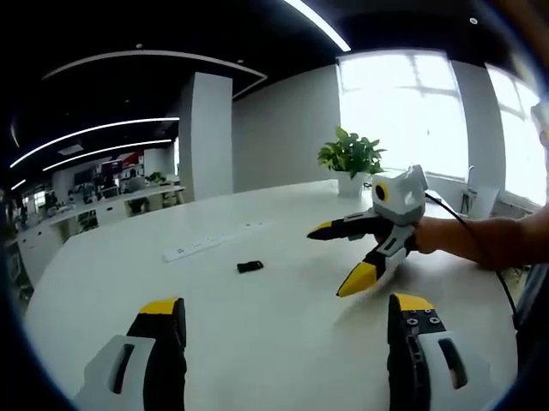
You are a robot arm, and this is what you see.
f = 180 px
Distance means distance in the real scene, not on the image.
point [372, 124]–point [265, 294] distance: 2475 mm
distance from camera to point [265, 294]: 224 mm
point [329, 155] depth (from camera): 928 mm
